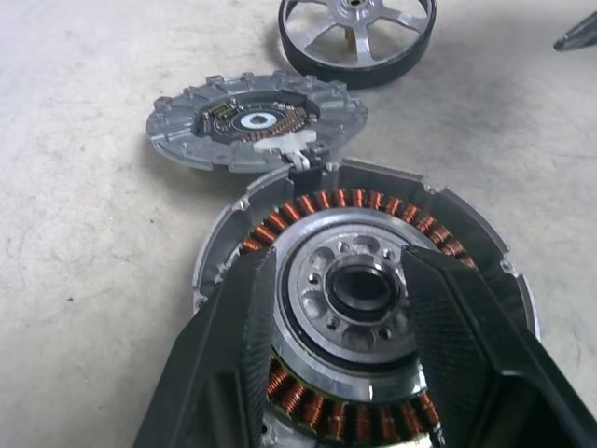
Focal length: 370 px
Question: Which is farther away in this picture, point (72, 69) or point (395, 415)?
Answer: My answer is point (72, 69).

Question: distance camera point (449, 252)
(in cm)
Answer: 10.8 cm, roughly.

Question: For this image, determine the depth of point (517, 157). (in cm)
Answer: I'd say 15.5 cm.

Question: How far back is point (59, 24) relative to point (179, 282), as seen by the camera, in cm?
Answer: 7.4 cm more distance.

